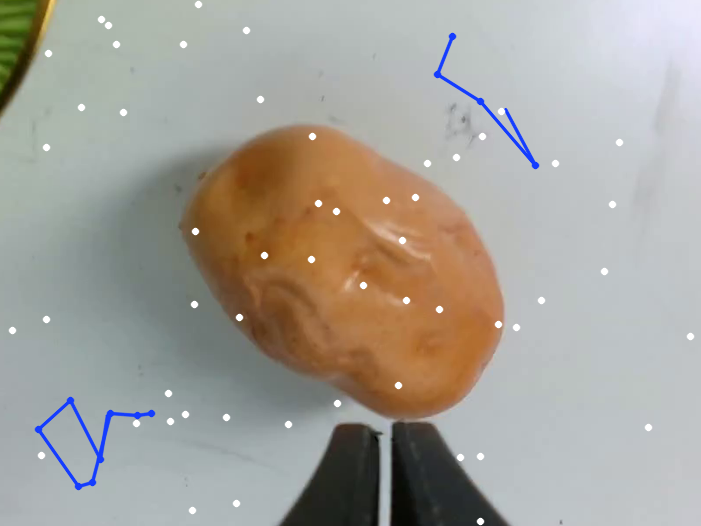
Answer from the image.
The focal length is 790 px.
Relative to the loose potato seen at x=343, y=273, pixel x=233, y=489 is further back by 6.1 centimetres.
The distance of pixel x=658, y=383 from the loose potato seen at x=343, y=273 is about 14.4 centimetres.
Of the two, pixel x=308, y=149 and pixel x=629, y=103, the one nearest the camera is pixel x=308, y=149.
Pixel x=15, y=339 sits 25.3 centimetres from the camera.
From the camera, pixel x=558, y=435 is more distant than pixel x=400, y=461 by 18.2 centimetres.
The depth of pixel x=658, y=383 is 28.5 centimetres.
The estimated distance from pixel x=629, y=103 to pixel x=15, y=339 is 21.9 centimetres.
